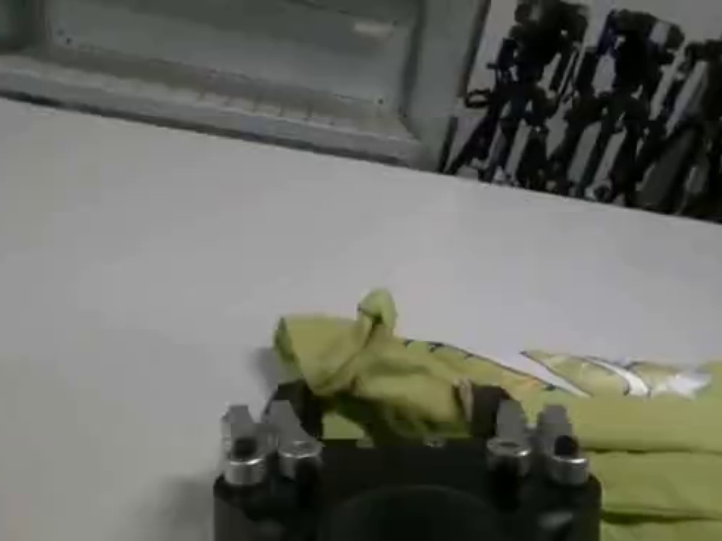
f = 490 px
What's nearer the camera in this picture, the spot at (5,246) or the spot at (531,249)? Tell me briefly.
=> The spot at (5,246) is nearer.
From the camera's point of view, which is nearer: the spot at (87,416) or the spot at (53,81)? Tell me briefly.
=> I'd say the spot at (87,416).
Now determine: the spot at (630,332) or the spot at (34,149), which is farther from the camera? Tell me briefly.
=> The spot at (34,149) is the farther one.
What's the camera's distance to the spot at (418,322) (cm)? Tell me briefly.
=> It's about 30.4 centimeters away.
How far are the spot at (87,416) and the spot at (53,81) from each other (cm)? Tell me briefly.
=> About 95.8 centimeters, straight-line.
